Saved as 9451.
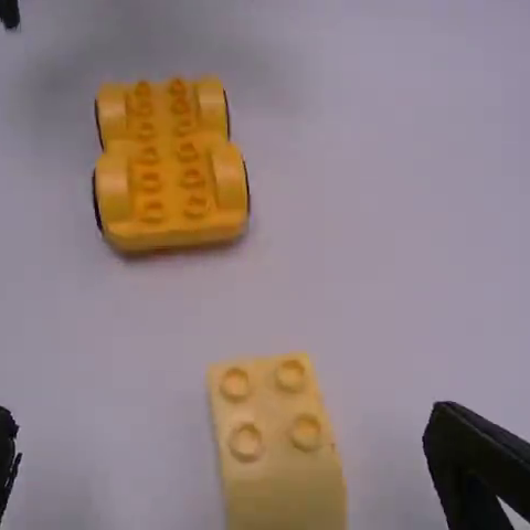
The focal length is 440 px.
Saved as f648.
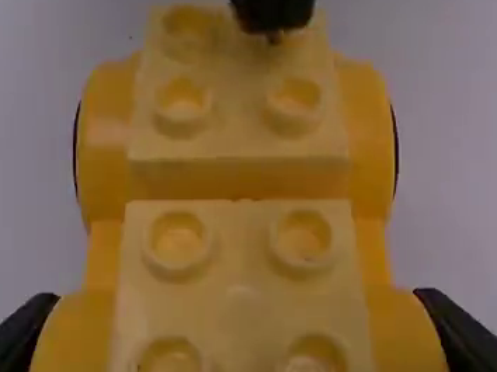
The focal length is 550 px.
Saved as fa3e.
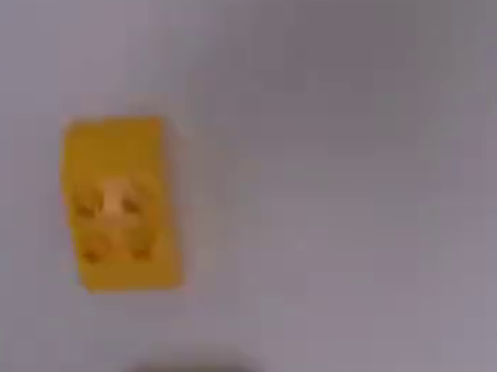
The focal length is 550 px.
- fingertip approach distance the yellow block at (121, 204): 3.0 in
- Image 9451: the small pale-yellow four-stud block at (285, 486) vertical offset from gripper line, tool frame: 1.0 in down
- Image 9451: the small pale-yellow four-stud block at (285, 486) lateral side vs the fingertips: Right
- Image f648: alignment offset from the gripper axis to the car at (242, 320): 0.0 in to the left and 0.8 in up
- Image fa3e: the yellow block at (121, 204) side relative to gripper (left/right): Left
